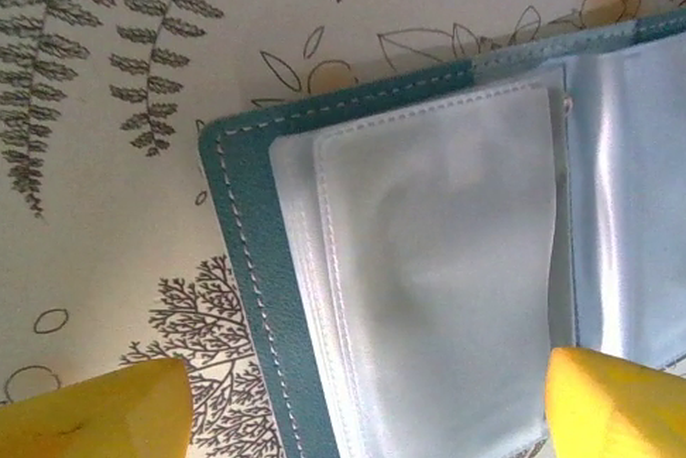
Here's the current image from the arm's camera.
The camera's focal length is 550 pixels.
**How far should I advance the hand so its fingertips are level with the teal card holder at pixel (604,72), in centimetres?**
About 5.3 centimetres.

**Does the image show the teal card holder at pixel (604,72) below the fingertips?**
No.

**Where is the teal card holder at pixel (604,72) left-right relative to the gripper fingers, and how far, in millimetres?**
Something like 54 millimetres right.

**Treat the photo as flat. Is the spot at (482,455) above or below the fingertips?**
In the photo, the spot at (482,455) is below the fingertips.

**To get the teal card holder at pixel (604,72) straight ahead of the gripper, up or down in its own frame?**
Move the gripper up.

